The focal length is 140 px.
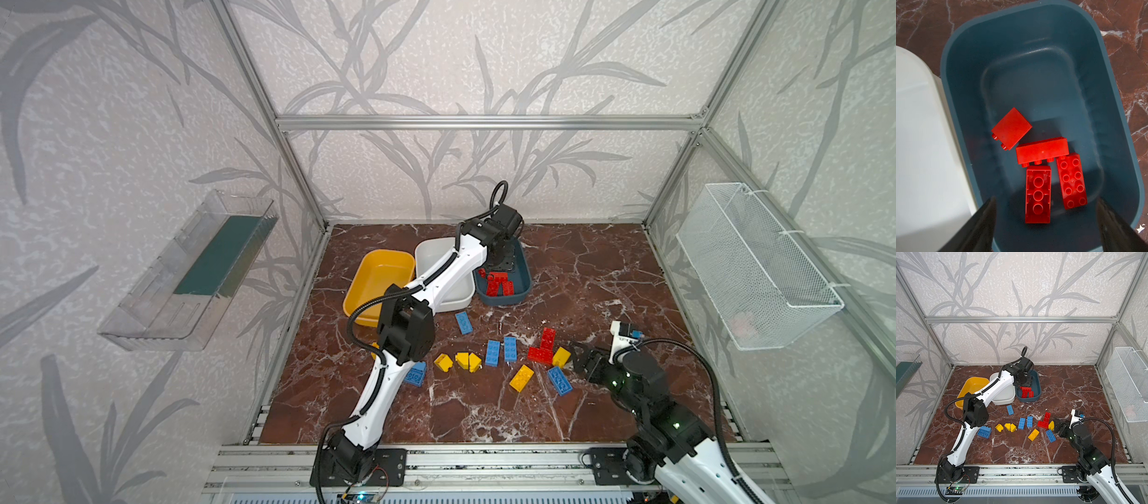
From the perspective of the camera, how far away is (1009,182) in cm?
20.1

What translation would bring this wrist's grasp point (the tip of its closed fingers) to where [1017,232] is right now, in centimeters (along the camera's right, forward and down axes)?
(-1.9, 7.6, 6.7)

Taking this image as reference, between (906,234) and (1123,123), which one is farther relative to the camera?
(906,234)

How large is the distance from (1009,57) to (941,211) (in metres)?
0.218

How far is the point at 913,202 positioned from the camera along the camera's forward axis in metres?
0.219

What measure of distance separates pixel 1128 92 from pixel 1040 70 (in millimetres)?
139

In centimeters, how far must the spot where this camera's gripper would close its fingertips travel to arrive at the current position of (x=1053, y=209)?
12.1

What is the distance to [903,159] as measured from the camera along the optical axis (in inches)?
8.68

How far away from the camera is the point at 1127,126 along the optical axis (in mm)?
129

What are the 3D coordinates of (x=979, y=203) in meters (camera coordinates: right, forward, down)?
(-0.039, 0.143, 0.069)

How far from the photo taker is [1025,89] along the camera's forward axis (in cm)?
20.3

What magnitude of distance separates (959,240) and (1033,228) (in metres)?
0.146

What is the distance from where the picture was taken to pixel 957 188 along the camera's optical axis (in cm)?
21.3

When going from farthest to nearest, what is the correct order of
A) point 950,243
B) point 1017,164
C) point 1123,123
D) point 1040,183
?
point 1017,164
point 1040,183
point 1123,123
point 950,243

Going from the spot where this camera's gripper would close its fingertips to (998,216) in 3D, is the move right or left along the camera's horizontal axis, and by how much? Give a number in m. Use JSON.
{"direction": "left", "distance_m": 0.039}

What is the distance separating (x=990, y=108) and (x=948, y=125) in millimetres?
66

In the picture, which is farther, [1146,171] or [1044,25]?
[1146,171]

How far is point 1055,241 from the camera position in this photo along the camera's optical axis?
0.512ft

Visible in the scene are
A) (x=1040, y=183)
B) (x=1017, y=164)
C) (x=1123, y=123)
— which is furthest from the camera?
(x=1017, y=164)

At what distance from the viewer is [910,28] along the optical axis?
22.4 cm

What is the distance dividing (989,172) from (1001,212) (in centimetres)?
4.5

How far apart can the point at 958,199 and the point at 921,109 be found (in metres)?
0.125

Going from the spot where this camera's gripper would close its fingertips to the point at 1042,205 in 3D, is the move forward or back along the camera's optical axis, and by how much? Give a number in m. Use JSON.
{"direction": "forward", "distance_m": 0.084}

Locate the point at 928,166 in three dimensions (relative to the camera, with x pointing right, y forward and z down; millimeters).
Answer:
(-124, 217, 51)

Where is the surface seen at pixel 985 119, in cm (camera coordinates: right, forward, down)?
(-4.6, 20.0, -0.8)

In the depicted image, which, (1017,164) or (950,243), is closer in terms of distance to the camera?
(950,243)

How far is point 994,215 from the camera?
96 millimetres
